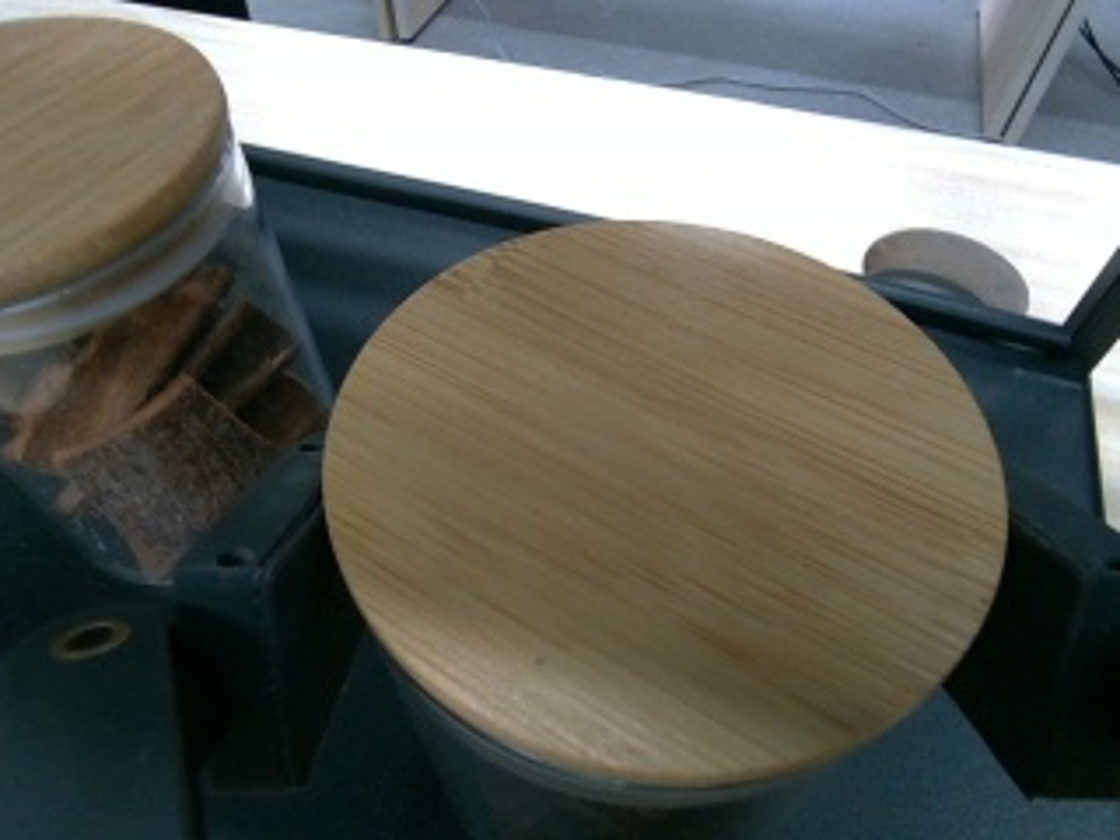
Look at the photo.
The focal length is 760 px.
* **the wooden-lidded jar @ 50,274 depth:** 10 cm
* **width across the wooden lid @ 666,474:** 6 cm
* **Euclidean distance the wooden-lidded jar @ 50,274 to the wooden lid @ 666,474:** 8 cm
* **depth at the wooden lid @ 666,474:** 6 cm
